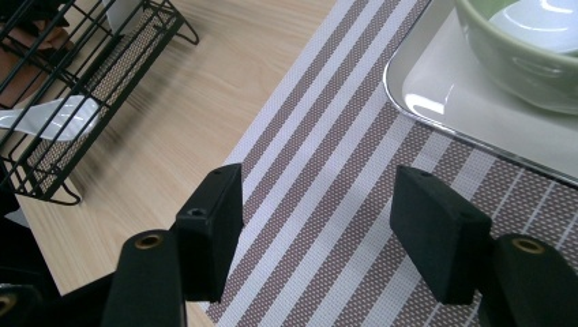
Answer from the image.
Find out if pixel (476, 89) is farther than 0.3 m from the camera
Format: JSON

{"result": false}

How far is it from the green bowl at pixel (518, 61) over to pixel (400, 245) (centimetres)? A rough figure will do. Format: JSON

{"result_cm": 10}

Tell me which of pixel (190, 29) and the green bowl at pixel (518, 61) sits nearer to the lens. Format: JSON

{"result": "green bowl at pixel (518, 61)"}

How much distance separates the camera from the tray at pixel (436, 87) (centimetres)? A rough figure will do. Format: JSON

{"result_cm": 17}

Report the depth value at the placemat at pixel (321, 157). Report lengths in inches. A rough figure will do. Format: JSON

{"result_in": 8}

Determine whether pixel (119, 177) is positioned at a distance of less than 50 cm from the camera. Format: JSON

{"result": true}

